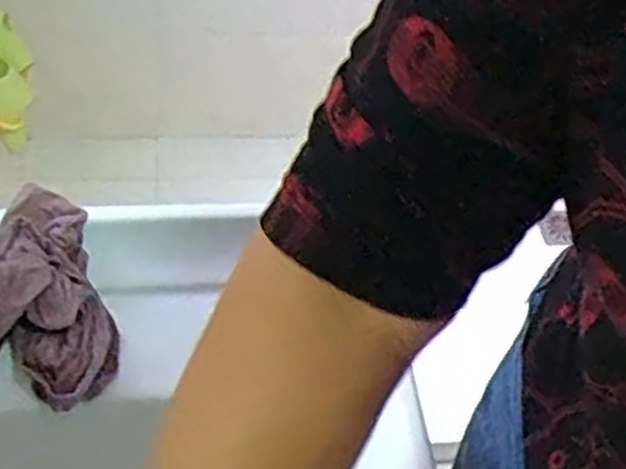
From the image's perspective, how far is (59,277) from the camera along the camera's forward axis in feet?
1.86

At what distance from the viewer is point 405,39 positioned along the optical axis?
25.7 centimetres

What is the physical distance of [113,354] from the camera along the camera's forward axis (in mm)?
570

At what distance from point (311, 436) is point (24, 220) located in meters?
0.35

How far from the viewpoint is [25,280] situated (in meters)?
0.55

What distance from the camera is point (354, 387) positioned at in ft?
1.00

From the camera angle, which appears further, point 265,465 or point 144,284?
point 144,284

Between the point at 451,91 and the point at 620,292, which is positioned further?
the point at 451,91

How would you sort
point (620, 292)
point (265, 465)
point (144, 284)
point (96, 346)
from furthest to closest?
point (144, 284)
point (96, 346)
point (265, 465)
point (620, 292)

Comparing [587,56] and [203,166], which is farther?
[203,166]

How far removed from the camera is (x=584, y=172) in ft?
0.90

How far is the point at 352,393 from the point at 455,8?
0.14 meters

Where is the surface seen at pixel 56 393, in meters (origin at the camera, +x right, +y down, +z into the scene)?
(-0.167, 0.104, 0.528)

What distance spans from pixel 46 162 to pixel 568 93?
1760 mm

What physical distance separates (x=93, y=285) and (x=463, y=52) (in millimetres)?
414

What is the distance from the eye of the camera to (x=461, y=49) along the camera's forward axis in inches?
10.04

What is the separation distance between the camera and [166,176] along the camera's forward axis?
5.789 feet

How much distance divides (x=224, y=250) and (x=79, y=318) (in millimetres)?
123

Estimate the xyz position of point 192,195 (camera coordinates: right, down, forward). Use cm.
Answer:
(-26.9, -8.7, 181.6)

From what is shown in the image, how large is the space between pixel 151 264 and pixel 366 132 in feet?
1.23

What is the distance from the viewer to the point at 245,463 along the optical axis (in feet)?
0.97

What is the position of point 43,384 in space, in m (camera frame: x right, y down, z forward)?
(-0.176, 0.098, 0.529)

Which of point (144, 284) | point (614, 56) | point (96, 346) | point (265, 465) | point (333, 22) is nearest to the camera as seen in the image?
point (614, 56)
